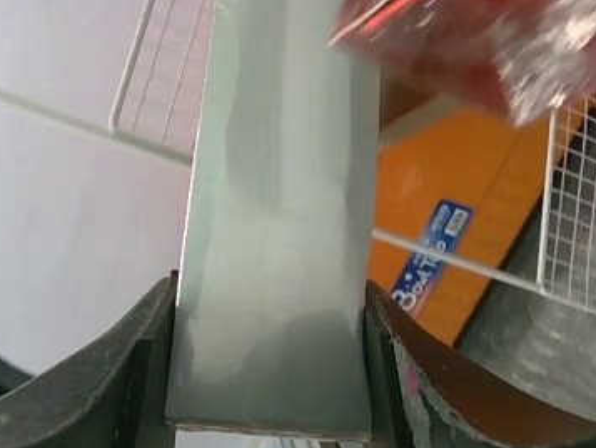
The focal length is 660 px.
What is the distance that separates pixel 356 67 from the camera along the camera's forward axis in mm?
136

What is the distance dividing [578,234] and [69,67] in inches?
18.05

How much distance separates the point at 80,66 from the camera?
60.1 centimetres

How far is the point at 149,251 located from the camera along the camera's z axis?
701 millimetres

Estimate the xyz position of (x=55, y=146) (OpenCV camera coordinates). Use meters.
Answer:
(-0.238, -0.076, 0.630)

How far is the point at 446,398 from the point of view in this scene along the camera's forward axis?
0.081 meters

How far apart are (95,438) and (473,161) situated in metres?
0.387

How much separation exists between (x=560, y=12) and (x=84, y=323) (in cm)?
70.4

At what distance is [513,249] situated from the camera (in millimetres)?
495

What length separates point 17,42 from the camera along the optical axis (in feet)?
1.903

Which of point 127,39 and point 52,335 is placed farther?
point 52,335

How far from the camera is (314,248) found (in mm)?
127

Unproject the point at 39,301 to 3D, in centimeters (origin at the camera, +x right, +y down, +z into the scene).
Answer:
(-27.9, 8.4, 69.8)

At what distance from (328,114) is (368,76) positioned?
1.2 centimetres

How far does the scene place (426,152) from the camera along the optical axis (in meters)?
0.414

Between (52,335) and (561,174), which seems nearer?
(561,174)

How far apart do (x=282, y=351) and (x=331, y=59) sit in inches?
2.38

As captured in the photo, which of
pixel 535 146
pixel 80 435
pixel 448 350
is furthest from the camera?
pixel 535 146

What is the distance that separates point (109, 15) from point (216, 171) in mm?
516

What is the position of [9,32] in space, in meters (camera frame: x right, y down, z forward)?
(-0.262, -0.173, 0.575)

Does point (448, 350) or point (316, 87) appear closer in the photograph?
point (448, 350)

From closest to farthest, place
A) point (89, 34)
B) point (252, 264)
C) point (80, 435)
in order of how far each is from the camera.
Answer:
1. point (80, 435)
2. point (252, 264)
3. point (89, 34)

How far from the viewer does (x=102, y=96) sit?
2.027 ft
